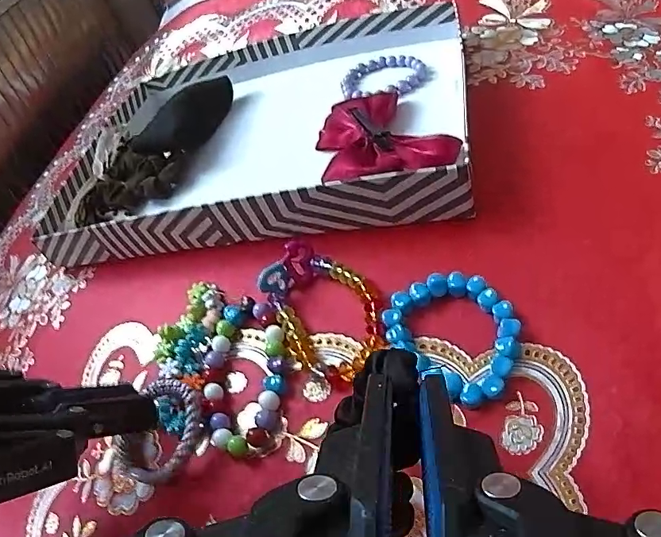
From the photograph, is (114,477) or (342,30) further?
(342,30)

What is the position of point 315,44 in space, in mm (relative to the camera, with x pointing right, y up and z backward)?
(-18, 200, -408)

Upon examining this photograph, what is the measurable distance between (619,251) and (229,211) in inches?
8.04

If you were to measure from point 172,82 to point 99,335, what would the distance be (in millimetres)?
287

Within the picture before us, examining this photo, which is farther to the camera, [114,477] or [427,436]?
[114,477]

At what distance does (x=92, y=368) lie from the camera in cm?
27.7

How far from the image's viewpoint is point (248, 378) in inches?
9.14

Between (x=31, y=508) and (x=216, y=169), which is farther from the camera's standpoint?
(x=216, y=169)

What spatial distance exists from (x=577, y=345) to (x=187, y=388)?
0.594 feet

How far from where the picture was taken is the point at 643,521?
5.9cm

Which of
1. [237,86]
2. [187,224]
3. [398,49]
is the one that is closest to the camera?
[187,224]

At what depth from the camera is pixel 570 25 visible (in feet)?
1.133

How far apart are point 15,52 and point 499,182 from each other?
0.705 m

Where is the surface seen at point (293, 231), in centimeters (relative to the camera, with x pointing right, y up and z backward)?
(-2.1, 2.0, -27.4)

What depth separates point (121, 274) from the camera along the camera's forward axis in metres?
0.324

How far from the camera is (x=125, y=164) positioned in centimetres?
37.8

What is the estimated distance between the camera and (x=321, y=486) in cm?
7.9

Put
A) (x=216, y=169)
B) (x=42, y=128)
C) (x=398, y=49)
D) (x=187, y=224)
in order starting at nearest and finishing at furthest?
(x=187, y=224) < (x=216, y=169) < (x=398, y=49) < (x=42, y=128)

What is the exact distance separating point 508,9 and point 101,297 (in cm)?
41.9

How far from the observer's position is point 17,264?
1.322 ft

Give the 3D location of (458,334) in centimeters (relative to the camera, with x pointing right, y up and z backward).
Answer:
(5.6, -2.9, -20.8)

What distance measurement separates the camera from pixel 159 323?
0.279m

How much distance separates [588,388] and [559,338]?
26 millimetres
